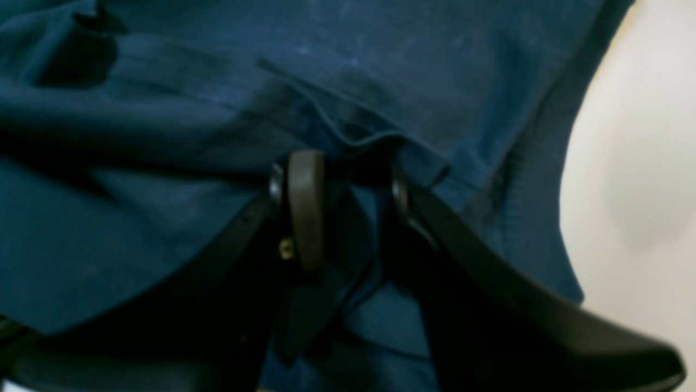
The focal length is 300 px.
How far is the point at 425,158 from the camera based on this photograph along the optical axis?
4.01 inches

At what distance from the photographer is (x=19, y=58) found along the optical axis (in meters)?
0.089

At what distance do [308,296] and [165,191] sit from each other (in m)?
0.059

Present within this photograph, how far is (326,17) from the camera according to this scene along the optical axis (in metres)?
0.103

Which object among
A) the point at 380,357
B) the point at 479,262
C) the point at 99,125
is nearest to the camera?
the point at 479,262

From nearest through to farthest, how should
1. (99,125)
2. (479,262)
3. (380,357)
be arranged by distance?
(479,262) < (99,125) < (380,357)

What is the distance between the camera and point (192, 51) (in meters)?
0.090

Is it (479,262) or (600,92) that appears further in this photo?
(600,92)

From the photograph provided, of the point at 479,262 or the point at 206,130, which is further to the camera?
the point at 206,130

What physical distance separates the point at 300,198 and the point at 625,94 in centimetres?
15.1

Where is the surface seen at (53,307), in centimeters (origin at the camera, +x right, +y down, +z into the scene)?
(-10.3, 3.9, 10.3)

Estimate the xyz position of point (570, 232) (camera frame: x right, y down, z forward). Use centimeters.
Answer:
(9.8, 1.6, 13.1)

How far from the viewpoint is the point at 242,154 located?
95mm

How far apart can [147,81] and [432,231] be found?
3.68 inches

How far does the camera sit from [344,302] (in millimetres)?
105

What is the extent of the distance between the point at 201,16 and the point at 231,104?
1.53 inches

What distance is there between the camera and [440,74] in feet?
0.351

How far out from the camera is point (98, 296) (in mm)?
103

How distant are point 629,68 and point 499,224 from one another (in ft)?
0.313

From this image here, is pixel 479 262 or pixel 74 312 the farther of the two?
pixel 74 312

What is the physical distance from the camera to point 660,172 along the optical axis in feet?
0.439

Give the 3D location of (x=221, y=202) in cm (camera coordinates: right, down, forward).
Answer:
(-4.3, 0.2, 10.0)

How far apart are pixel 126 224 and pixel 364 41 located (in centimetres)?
10.4
